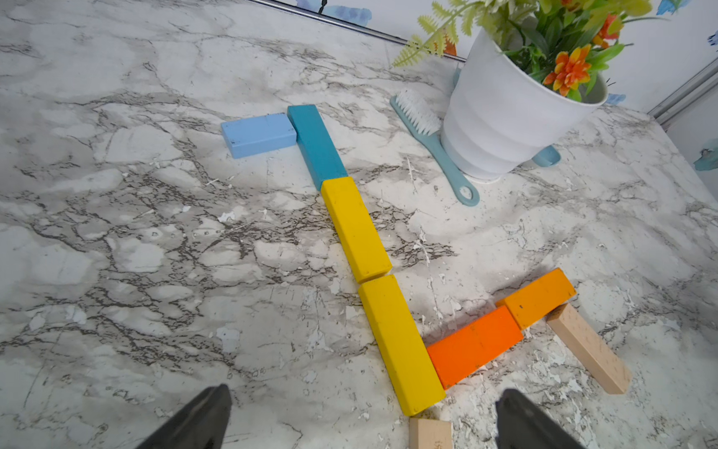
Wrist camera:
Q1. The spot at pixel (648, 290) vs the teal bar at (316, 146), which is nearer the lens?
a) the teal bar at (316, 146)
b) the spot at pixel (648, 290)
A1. a) the teal bar at (316, 146)

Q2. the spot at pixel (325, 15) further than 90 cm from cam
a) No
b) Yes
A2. a) No

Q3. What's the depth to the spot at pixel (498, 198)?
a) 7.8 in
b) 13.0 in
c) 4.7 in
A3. b) 13.0 in

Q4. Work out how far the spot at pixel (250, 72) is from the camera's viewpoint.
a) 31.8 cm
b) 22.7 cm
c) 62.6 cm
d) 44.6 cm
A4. a) 31.8 cm

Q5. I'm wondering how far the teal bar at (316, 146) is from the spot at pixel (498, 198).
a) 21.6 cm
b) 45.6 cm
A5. a) 21.6 cm

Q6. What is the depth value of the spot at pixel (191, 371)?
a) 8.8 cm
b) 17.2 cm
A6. b) 17.2 cm

